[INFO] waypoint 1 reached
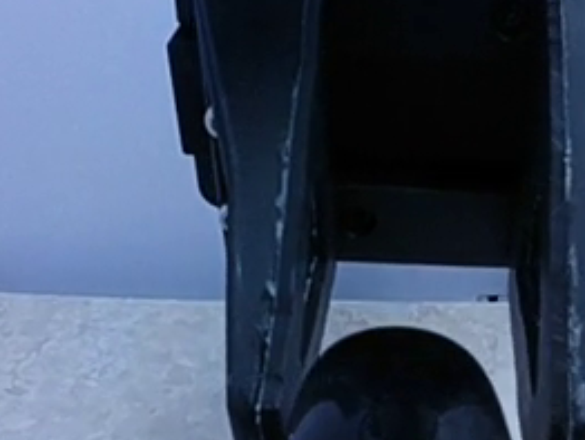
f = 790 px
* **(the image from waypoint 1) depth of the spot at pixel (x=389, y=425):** 0.074 metres
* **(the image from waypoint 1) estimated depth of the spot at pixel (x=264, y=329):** 0.091 metres
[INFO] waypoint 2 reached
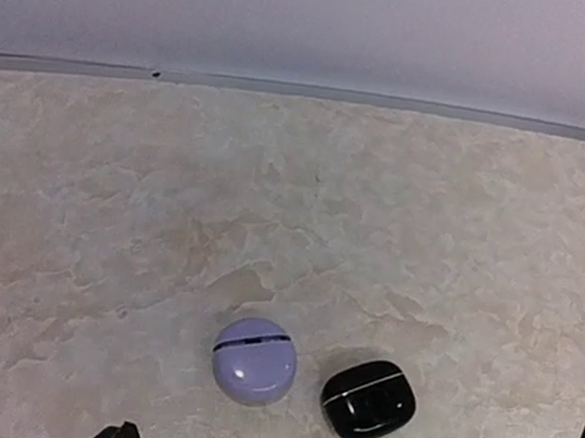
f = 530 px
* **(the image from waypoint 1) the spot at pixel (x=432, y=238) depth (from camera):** 0.150 metres
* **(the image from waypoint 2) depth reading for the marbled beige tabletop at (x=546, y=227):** 0.423 metres
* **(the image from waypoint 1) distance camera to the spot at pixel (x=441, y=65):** 0.134 metres
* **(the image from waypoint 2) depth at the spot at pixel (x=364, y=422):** 0.282 metres
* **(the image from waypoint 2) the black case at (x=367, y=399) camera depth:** 0.290 metres
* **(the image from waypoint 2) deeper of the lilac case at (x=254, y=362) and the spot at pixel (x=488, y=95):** the spot at pixel (x=488, y=95)
